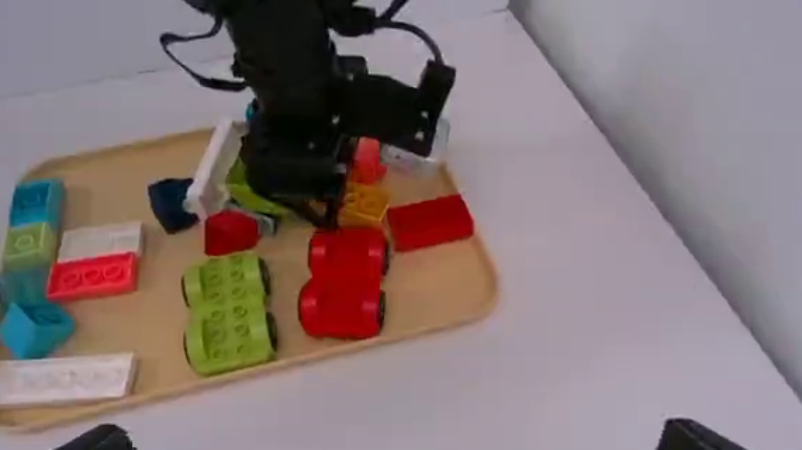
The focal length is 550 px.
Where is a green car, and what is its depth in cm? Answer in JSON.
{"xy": [230, 315], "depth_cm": 39.9}
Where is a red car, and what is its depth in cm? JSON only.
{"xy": [345, 303], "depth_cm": 39.6}
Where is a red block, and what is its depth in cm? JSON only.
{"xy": [93, 276], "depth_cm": 43.3}
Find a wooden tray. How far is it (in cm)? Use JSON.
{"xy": [427, 288], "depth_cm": 43.3}
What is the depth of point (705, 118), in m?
0.440
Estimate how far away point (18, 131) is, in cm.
56.0
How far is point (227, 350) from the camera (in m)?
0.384
